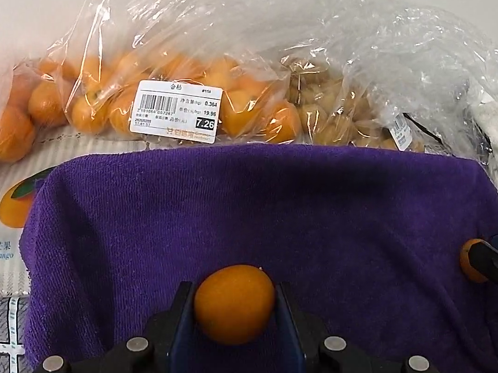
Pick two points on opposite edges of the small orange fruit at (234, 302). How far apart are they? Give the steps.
True size ≈ 3.3 cm
Opposite edges: (234, 265), (234, 345)
Size in the image = 345 − 265 = 80 px
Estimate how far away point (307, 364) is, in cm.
7.2
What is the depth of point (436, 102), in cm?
24.0
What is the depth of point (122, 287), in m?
0.126
